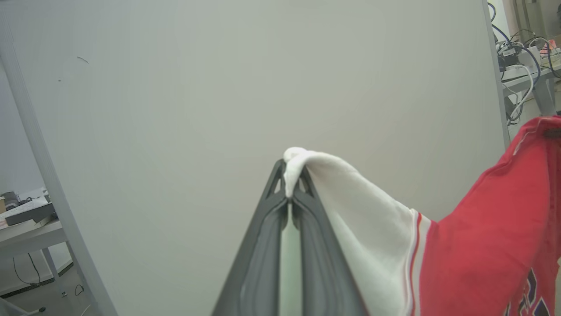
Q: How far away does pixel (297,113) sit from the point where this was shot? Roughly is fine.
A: approximately 45 centimetres
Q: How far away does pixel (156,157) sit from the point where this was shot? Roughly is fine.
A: approximately 41 centimetres
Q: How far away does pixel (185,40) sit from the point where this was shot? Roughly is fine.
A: approximately 40 centimetres
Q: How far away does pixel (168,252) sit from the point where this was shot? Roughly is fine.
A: approximately 44 centimetres
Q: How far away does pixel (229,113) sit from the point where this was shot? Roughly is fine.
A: approximately 43 centimetres
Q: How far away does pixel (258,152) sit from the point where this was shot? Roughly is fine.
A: approximately 45 centimetres
